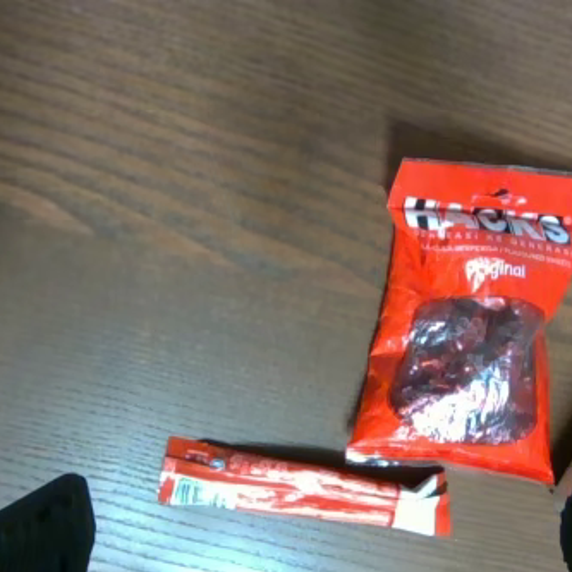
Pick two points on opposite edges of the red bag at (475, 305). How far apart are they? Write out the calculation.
True span ≈ 15.1 cm
Endpoints: (450, 462), (499, 167)
Apparent span = √((499 - 450)² + (462 - 167)²) = 299 px
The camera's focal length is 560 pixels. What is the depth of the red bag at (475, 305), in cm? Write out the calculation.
Depth = focal length × true span / apparent span = 560 × 15.1 / 299 = 28.3 cm
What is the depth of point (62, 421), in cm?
28.2
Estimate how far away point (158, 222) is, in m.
0.29
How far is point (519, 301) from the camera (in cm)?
27.9
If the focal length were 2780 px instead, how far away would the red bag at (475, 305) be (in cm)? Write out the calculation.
Depth = focal length × true span / apparent span = 2780 × 15.1 / 299 = 140.4 cm
